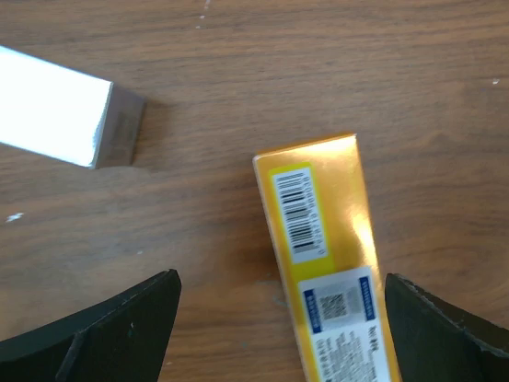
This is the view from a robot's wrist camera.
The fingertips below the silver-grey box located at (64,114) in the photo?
Yes.
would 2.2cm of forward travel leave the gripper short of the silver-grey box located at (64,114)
Yes.
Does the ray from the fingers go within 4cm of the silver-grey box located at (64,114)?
No.
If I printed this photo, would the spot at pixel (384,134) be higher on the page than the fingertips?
Yes.
